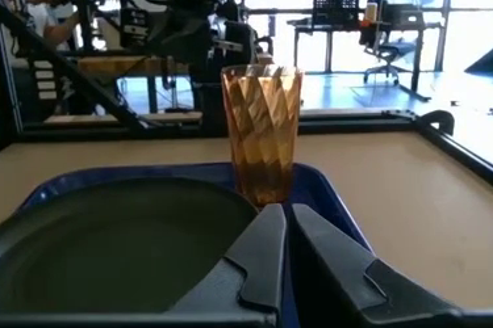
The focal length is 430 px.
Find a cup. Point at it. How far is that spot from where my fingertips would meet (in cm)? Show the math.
Where the fingertips would meet: pixel (294, 231), depth ≈ 10.9 cm
Cup: pixel (260, 85), depth ≈ 47.5 cm
Ahead = object depth − fingertip depth = 47.5 − 10.9 = 36.6 cm
Right of the fingertips ≈ -0.1 cm
Down from the fingertips ≈ -9.9 cm
Total distance = √(ahead² + right² + down²) = √(36.6² + (-0.1)² + (-9.9)²) = 37.9 cm
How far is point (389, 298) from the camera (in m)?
0.063
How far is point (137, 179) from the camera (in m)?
0.497
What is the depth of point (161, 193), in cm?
49.6
